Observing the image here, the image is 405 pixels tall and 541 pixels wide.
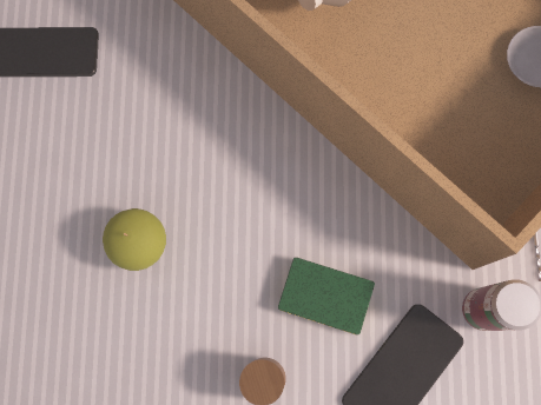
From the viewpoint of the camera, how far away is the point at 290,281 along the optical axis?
791mm

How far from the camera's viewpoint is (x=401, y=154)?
67.5 centimetres

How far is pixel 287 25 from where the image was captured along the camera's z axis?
34.76 inches

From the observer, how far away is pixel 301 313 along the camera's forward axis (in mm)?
782

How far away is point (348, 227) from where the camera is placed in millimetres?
825

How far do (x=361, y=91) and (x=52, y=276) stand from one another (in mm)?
473

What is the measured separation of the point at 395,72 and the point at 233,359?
1.420 ft

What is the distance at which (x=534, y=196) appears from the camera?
2.540 feet

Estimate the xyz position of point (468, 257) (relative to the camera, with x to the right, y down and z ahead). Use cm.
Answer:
(24.1, 6.7, 77.7)

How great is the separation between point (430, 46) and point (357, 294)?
1.154 ft

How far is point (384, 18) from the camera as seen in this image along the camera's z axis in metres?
0.878

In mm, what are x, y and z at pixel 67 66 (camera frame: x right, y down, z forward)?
(-276, -185, 881)

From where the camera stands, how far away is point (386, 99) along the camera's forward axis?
0.855m

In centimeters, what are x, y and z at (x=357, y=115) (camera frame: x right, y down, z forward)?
(9.3, -9.2, 68.5)

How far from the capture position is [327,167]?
2.765ft
